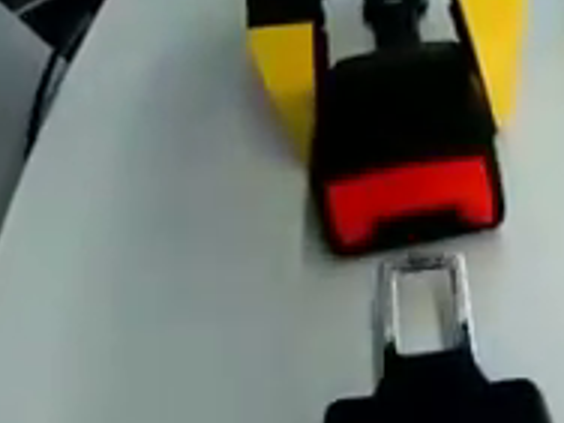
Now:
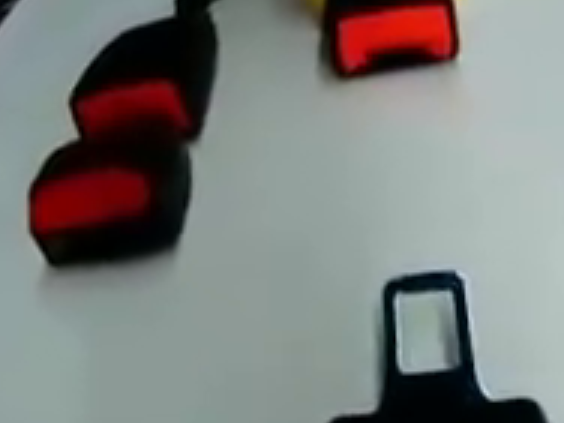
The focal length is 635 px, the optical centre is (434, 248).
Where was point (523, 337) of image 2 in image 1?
out of view
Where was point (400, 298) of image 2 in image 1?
moved
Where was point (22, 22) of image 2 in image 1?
[117, 34]
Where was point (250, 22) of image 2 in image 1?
hidden
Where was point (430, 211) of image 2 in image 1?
out of view
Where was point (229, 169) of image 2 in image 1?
[562, 272]
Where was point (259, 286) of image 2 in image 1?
out of view
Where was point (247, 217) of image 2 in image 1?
out of view
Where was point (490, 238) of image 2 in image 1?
out of view
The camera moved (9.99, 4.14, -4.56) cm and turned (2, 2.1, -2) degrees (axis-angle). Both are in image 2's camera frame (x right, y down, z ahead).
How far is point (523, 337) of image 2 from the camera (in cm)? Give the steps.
In image 1: out of view, so can't triangulate
Depth: about 16.0 cm
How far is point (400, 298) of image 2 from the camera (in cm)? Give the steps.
In image 1: it moved, so can't triangulate
Depth: about 15.9 cm
